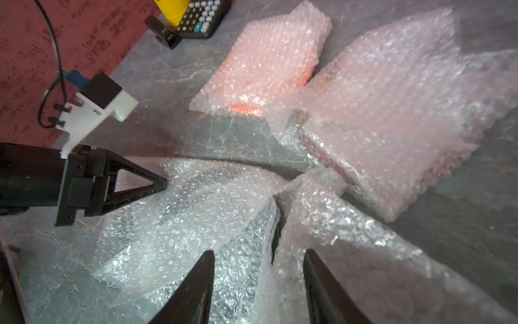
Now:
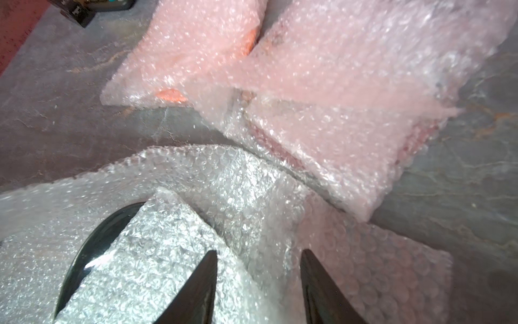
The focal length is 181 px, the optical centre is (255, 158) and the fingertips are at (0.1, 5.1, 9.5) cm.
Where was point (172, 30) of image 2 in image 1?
[248, 60]
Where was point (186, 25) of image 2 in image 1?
[259, 58]
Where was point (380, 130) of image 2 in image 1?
[411, 154]
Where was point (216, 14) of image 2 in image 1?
[283, 53]
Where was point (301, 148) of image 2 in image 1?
[345, 159]
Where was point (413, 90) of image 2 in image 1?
[441, 127]
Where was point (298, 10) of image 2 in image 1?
[350, 56]
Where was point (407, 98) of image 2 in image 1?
[436, 133]
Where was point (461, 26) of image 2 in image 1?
[487, 82]
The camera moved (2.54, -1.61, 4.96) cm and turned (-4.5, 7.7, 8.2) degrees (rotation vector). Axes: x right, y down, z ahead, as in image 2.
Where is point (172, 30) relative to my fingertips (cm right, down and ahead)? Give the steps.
Match in image 1: (248, 60)
Lens distortion: small
With the camera's turn undone = (248, 60) rotated by (4.5, -7.7, -8.2) degrees = (206, 43)
Parallax in x = 206 − 172 = 34 px
Pixels from centre = 206 − 255 = -49 px
Depth = (focal length × move right − pixels from centre × move ahead) / parallax = (181 × 2.54 − (-49) × 4.96) / 34 = (459.74 − (-243.04)) / 34 = 702.78 / 34 = 20.7 cm
Right of the camera ≈ -9.5 cm
Down from the camera ≈ -13.7 cm
From the fingertips = (right, down, depth) − fingertips = (-9.5, -13.7, 20.7) − (0.1, 5.1, 9.5) = (-9.6, -18.8, 11.2) cm
Between the fingers? no
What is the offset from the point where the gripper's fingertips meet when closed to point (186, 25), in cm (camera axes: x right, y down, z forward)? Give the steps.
Match in image 1: (259, 58)
Lens distortion: small
With the camera's turn undone = (259, 58) rotated by (4.5, -7.7, -8.2) degrees = (218, 40)
Parallax in x = 218 − 186 = 32 px
Pixels from centre = 218 − 255 = -37 px
Depth = (focal length × move right − pixels from centre × move ahead) / parallax = (181 × 2.54 − (-37) × 4.96) / 32 = (459.74 − (-183.52)) / 32 = 643.26 / 32 = 20.1 cm
Right of the camera ≈ -7.6 cm
Down from the camera ≈ -13.8 cm
From the fingertips = (right, down, depth) − fingertips = (-7.6, -13.8, 20.1) − (0.1, 5.1, 9.5) = (-7.7, -18.9, 10.6) cm
Between the fingers? no
